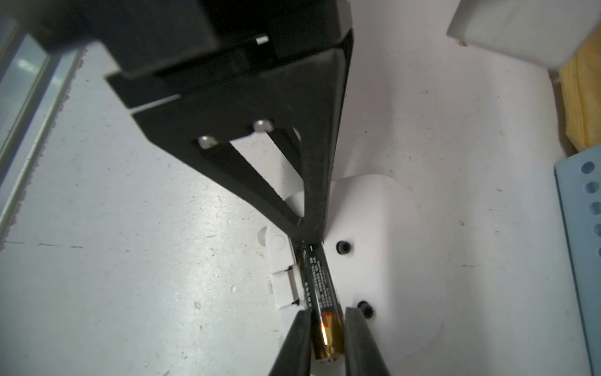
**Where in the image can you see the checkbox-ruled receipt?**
I can't answer that: there isn't a checkbox-ruled receipt in the photo.

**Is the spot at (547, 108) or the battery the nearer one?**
Going with the battery.

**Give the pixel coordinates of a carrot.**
There isn't a carrot in this view.

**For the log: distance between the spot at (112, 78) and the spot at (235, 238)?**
Best guess: 0.108 metres.

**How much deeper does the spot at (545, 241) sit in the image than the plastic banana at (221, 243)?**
I'd need a view that shows the plastic banana, and this one doesn't.

